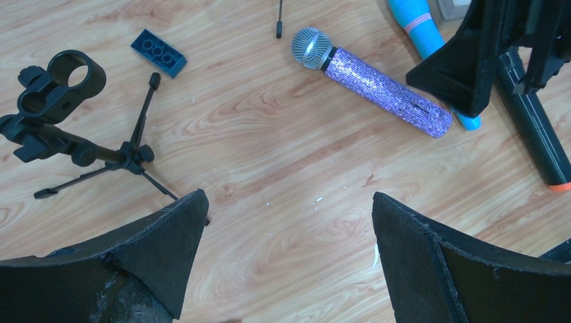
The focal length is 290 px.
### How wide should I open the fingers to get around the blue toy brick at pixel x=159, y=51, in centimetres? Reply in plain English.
Side to side, the width of the blue toy brick at pixel x=159, y=51 is about 3.2 centimetres.

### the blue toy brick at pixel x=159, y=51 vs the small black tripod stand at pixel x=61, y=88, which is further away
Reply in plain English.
Comparing the small black tripod stand at pixel x=61, y=88 and the blue toy brick at pixel x=159, y=51, the more distant object is the blue toy brick.

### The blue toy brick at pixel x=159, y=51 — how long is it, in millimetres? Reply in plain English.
Lengthwise, the blue toy brick at pixel x=159, y=51 comes in at around 72 millimetres.

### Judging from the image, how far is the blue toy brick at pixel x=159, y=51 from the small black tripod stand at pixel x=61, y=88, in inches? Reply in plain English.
The distance from the blue toy brick at pixel x=159, y=51 to the small black tripod stand at pixel x=61, y=88 is 8.7 inches.

